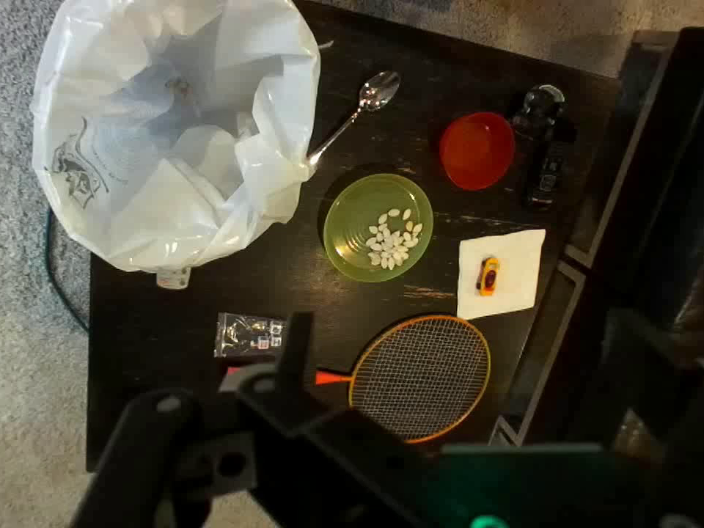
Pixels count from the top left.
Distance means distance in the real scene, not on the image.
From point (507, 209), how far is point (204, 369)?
58.7 cm.
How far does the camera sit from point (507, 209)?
94.2 cm.
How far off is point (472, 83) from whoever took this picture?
82.9 cm.
